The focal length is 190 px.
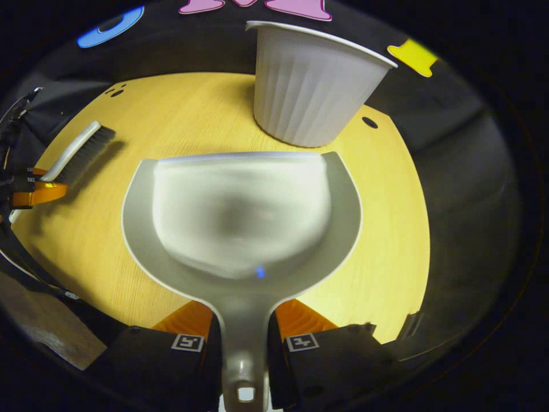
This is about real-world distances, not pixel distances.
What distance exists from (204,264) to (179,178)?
105 mm

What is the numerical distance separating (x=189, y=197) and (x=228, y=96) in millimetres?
369

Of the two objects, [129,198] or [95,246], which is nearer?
[129,198]

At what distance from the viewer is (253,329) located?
8.6 cm

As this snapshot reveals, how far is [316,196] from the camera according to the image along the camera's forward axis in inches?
7.30

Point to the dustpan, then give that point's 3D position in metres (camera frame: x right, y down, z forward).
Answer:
(242, 223), at (-0.031, 0.019, 0.174)

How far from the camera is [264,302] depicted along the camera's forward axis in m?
0.112

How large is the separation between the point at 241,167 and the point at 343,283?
245 mm

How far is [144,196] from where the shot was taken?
0.153 metres

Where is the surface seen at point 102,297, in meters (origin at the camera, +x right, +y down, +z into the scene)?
(-0.260, 0.166, 0.151)

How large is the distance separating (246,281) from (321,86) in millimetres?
269

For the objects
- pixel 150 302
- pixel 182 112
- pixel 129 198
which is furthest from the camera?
pixel 182 112

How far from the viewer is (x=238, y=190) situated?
18.0cm

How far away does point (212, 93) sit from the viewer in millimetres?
375

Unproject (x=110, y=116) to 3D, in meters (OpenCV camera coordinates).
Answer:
(-0.434, -0.296, 0.290)

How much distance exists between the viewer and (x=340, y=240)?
152 mm

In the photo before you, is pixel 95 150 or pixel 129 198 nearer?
pixel 129 198

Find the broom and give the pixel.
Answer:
(79, 150)

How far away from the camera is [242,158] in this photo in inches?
6.95
